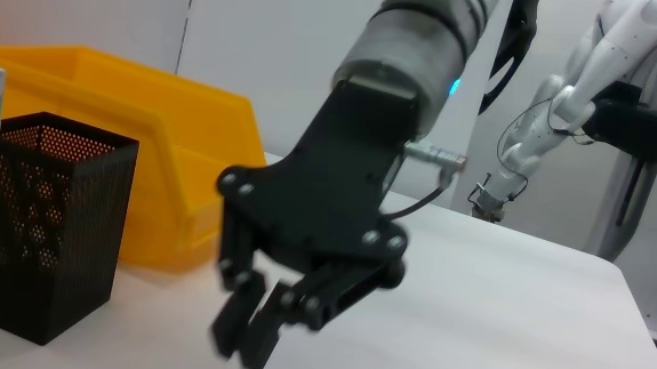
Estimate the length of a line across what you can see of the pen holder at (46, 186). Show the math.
Real size ~ 13.4 cm
Edge pixels: (16, 334), (56, 116)
Apparent size = sqrt((56 - 16)**2 + (334 - 116)**2) = 222 px
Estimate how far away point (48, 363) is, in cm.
37.7
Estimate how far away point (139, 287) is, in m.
0.479
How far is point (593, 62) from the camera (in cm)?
180.1
